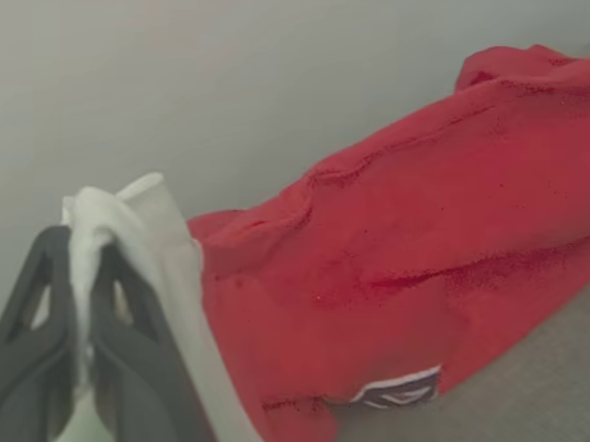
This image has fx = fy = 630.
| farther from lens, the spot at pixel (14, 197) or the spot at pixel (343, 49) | the spot at pixel (343, 49) |
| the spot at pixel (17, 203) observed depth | 38.1 centimetres |
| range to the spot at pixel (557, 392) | 25.5 centimetres |
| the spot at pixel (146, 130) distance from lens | 41.0 centimetres |
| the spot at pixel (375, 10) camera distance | 47.1 centimetres |
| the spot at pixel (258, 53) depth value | 43.2 centimetres |
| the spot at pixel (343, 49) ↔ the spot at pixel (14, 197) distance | 25.6 centimetres |
